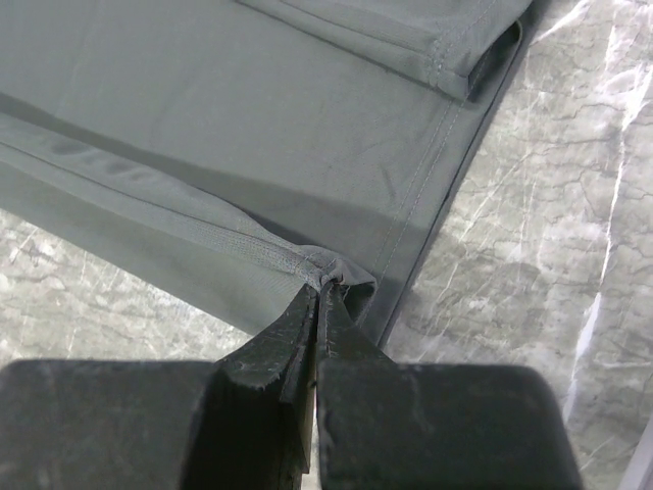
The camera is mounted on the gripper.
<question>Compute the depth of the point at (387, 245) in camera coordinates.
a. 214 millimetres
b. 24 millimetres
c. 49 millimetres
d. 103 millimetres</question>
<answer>a. 214 millimetres</answer>
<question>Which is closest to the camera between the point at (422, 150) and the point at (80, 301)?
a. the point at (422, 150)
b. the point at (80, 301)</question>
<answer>a. the point at (422, 150)</answer>
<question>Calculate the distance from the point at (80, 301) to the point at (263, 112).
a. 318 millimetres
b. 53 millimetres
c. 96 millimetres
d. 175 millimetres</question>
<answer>d. 175 millimetres</answer>
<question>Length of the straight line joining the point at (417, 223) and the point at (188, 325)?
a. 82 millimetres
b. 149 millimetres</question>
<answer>b. 149 millimetres</answer>
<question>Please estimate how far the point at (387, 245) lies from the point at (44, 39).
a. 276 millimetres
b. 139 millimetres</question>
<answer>a. 276 millimetres</answer>
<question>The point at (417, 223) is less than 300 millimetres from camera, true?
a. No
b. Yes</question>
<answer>b. Yes</answer>
